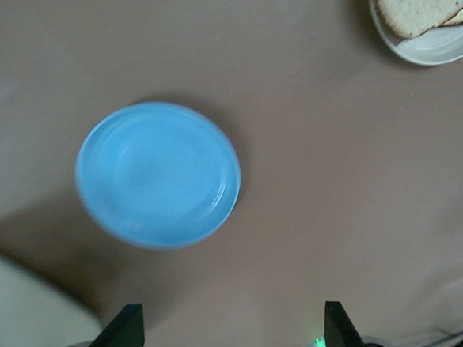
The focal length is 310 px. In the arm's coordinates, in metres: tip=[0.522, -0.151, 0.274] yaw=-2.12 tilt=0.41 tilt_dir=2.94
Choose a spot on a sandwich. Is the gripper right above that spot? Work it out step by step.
Sandwich: at (419, 13)
Going straight down, the gripper lands at: (216, 150)
Error right in the picture ≈ 0.252 m
Error up in the picture ≈ 0.153 m
Picture right, in the arm's axes = (cos(yaw), sin(yaw)) = (cos(-2.12), sin(-2.12)) = (-0.522, -0.853)
Picture up, in the arm's axes = (-sin(yaw), cos(yaw)) = (0.853, -0.522)
Move = error right × picture right + error up × picture up = 0.252 × (-0.522, -0.853) + 0.153 × (0.853, -0.522) = (-0.001, -0.295) m
Target = tip + move = (0.522, -0.151) + (-0.001, -0.295) = (0.521, -0.446) m
Length of the move = √((-0.001)² + (-0.295)²) = 0.295 m
Lined up (within 0.02 m)? 0.295 ≥ 0.02, so no
